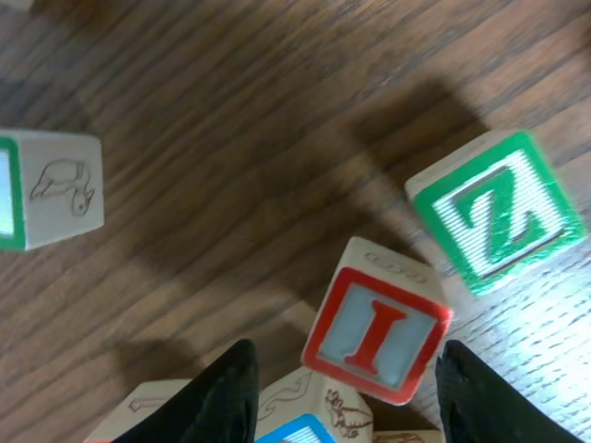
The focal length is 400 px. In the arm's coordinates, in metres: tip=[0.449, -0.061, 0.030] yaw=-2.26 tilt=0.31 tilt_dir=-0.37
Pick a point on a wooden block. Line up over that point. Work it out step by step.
Wooden block: at (385, 315)
Going straight down, the gripper lands at: (342, 352)
Offset right in the image ≈ 0.011 m
Offset up in the image ≈ 0.010 m
Image right, in the arm's axes = (cos(yaw), sin(yaw)) = (cos(-2.26), sin(-2.26)) = (-0.636, -0.772)
Image up, in the arm's axes = (-sin(yaw), cos(yaw)) = (0.772, -0.636)
Move = offset right · image right + offset up · image up = 0.011 · (-0.636, -0.772) + 0.010 · (0.772, -0.636) = (0.001, -0.015) m
Goal = tip + move = (0.449, -0.061) + (0.001, -0.015) = (0.450, -0.076) m
Length of the move = √(0.001² + (-0.015)²) = 0.015 m
Lined up to begin with (within 0.02 m)? 0.015 < 0.02, so yes
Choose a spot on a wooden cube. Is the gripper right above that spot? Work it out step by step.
Wooden cube: at (314, 410)
Going straight down, the gripper lands at: (342, 352)
Offset right in the image ≈ -0.008 m
Offset up in the image ≈ -0.019 m
Image right, in the arm's axes = (cos(yaw), sin(yaw)) = (cos(-2.26), sin(-2.26)) = (-0.636, -0.772)
Image up, in the arm's axes = (-sin(yaw), cos(yaw)) = (0.772, -0.636)
Move = offset right · image right + offset up · image up = -0.008 · (-0.636, -0.772) + (-0.019) · (0.772, -0.636) = (-0.010, 0.018) m
Goal = tip + move = (0.449, -0.061) + (-0.010, 0.018) = (0.439, -0.043) m
Length of the move = √((-0.010)² + 0.018²) = 0.021 m
Lined up (within 0.02 m)? 0.021 ≥ 0.02, so no
